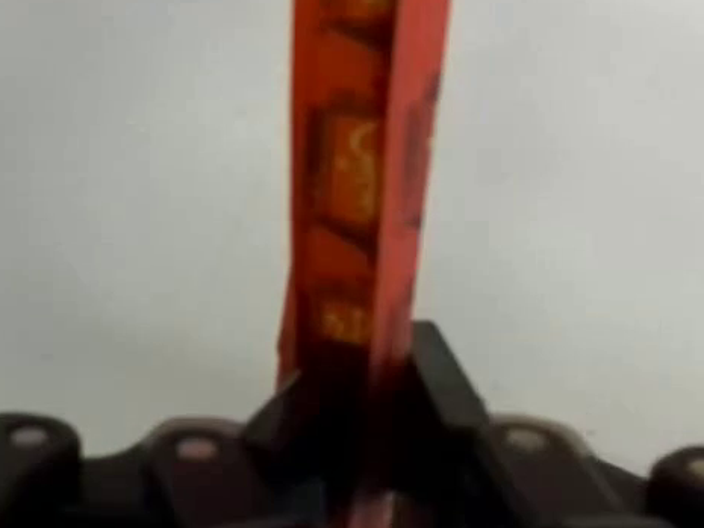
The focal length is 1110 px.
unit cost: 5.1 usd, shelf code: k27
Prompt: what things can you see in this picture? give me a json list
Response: ["long red item with yellow markings", "black gripper", "plain whitish surface"]

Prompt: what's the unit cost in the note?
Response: 5.1 usd

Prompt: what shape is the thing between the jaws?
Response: long and narrow, with flat sides

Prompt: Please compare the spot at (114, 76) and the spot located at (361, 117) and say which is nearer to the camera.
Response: the spot located at (361, 117)

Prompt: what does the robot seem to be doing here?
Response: it seems to be gripping or picking up a red item with its jaws.

